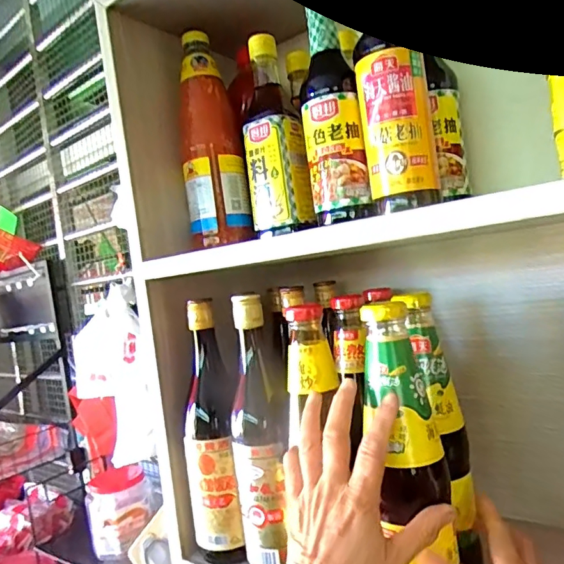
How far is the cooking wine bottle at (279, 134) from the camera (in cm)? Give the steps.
Opposite edges: (256, 32), (286, 233)
True size ≈ 23.8 cm
Size in pixels = √((286 - 256)² + (233 - 32)²) = 203 px
Focal length ≈ 480 px
Distance from the camera = focal length × true size / size in pixels = 480 × 23.8 / 203 = 56.3 cm
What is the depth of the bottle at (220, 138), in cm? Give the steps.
Opposite edges: (195, 30), (224, 244)
True size ≈ 27.2 cm
Size in pixels = √((224 - 195)² + (244 - 30)²) = 216 px
Distance from the camera = focal length × true size / size in pixels = 480 × 27.2 / 216 = 60.4 cm
